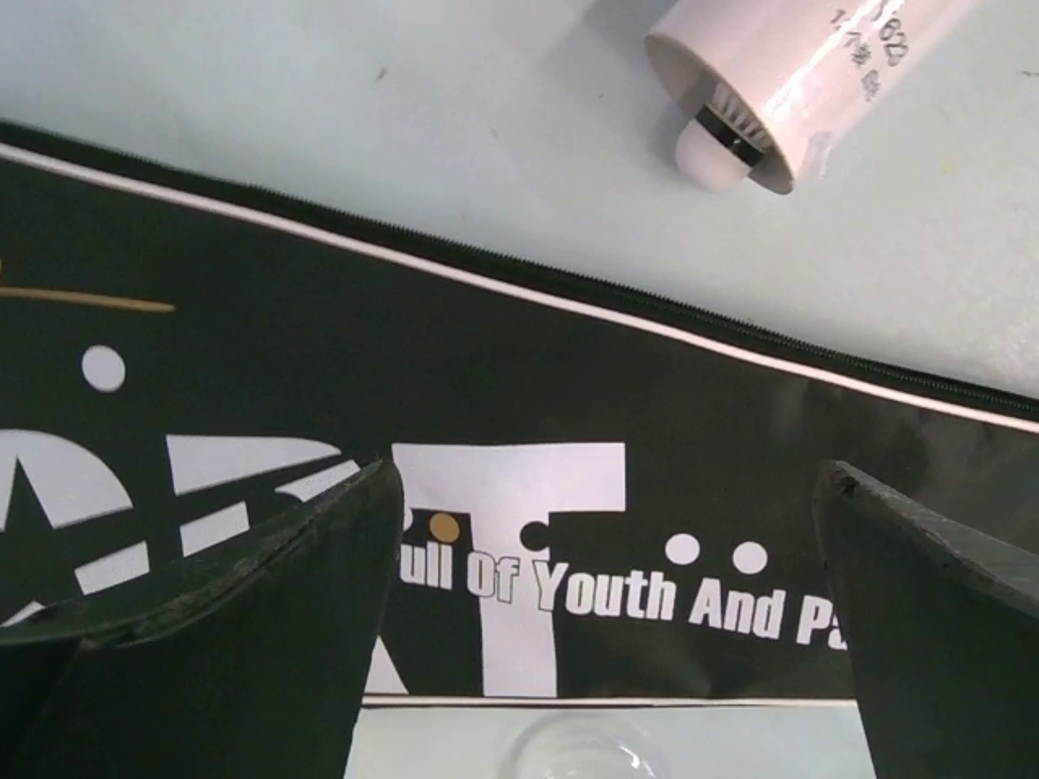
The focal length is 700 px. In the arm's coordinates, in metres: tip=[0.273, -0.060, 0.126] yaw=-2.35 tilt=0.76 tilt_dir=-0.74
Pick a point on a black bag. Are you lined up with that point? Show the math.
Black bag: pixel (198, 336)
Where the gripper would land if lowered vertically: (622, 411)
Error right in the picture ≈ -0.150 m
Error up in the picture ≈ 0.027 m
Picture right, in the arm's axes = (cos(yaw), sin(yaw)) = (cos(-2.35), sin(-2.35)) = (-0.703, -0.711)
Picture up, in the arm's axes = (-sin(yaw), cos(yaw)) = (0.711, -0.703)
Move = error right × picture right + error up × picture up = -0.150 × (-0.703, -0.711) + 0.027 × (0.711, -0.703) = (0.125, 0.088) m
New position = tip + move = (0.273, -0.060) + (0.125, 0.088) = (0.398, 0.028) m
Length of the move = √(0.125² + 0.088²) = 0.153 m
Lined up (within 0.02 m)? 0.153 ≥ 0.02, so no
